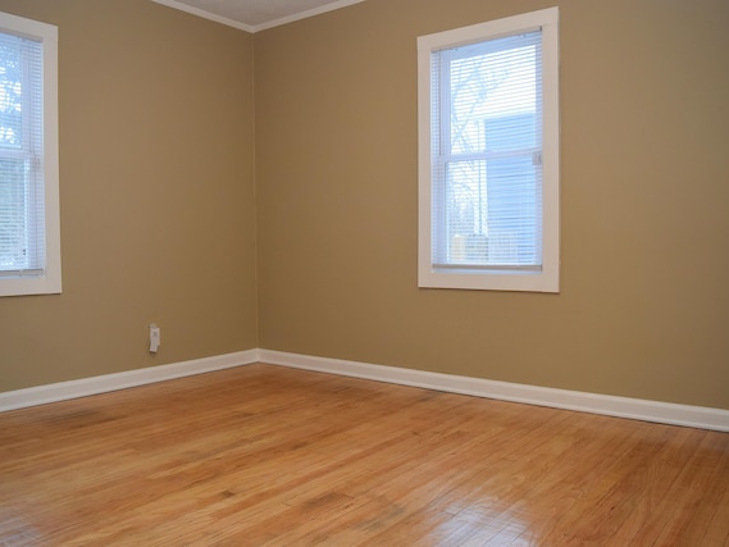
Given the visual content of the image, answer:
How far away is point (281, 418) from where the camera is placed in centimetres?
379

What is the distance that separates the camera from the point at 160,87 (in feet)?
15.5

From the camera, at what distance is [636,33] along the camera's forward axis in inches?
145

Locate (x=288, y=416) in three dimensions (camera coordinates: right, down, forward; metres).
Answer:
(-0.44, 0.83, 3.81)

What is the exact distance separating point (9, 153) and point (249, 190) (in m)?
1.91

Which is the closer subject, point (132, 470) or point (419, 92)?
point (132, 470)

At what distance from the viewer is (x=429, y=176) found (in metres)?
4.49

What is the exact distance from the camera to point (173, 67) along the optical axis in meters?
4.82

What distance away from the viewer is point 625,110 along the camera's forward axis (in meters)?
3.74

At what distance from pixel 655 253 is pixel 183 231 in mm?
3194

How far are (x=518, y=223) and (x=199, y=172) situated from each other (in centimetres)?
242

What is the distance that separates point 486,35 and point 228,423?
282 centimetres

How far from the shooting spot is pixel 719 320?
3.49 meters

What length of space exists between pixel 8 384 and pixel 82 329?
0.56 meters

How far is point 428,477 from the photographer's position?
9.31ft

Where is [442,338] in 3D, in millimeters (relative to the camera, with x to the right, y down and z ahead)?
(525, 440, 4492)

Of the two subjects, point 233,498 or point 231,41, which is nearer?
point 233,498

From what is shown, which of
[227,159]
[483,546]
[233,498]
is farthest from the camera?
[227,159]

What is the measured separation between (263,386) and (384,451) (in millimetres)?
1643

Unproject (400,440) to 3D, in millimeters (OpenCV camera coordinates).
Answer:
(181, 845, 3377)

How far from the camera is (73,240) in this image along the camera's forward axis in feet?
13.9

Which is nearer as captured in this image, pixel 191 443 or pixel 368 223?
pixel 191 443

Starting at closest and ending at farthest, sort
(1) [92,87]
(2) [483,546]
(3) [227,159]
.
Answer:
(2) [483,546] < (1) [92,87] < (3) [227,159]
